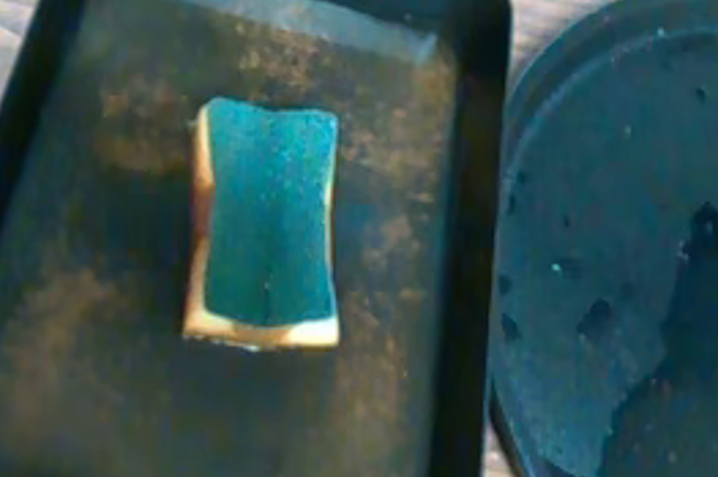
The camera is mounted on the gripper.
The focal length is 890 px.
physical length of the green-topped sponge seen at (263, 303): 8.9 cm
the green-topped sponge seen at (263, 303) breadth: 4.8 cm
lens-to-rectangular tray seen at (274, 472) distance: 31.1 cm
